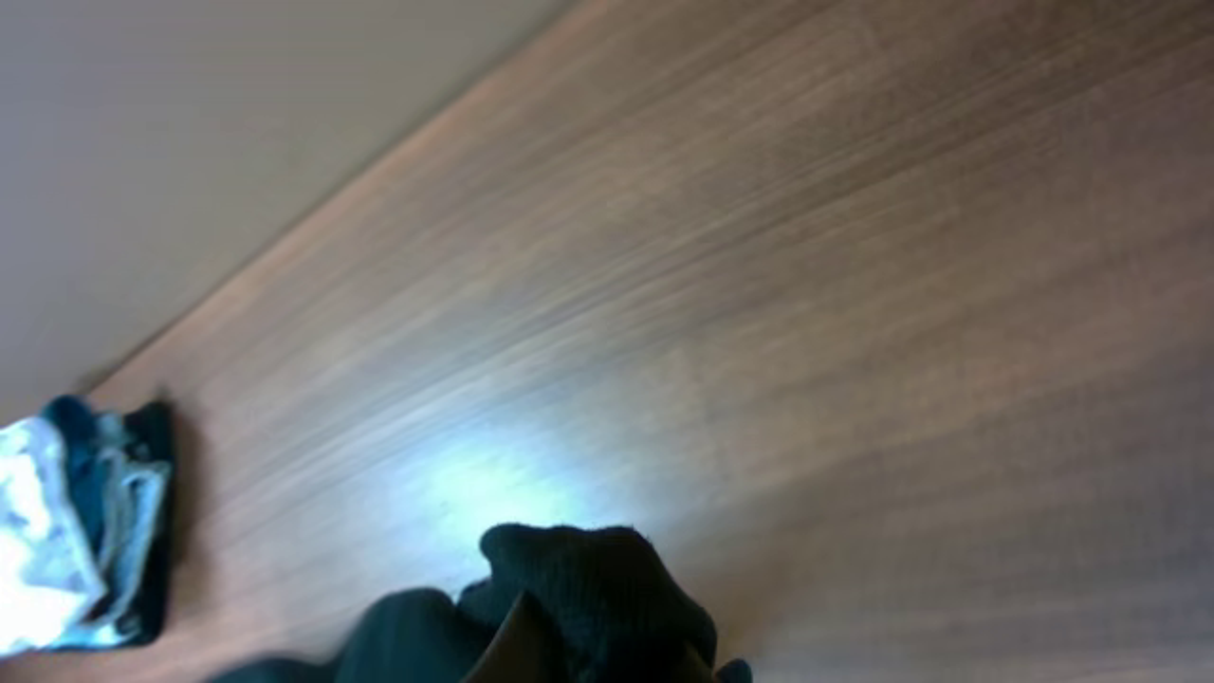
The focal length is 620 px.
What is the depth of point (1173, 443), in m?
0.269
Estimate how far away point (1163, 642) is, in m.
0.261
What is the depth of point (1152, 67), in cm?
29.3
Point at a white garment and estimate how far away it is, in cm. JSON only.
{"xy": [52, 587], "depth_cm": 55.7}
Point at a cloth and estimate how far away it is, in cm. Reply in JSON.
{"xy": [626, 617], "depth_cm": 6.6}
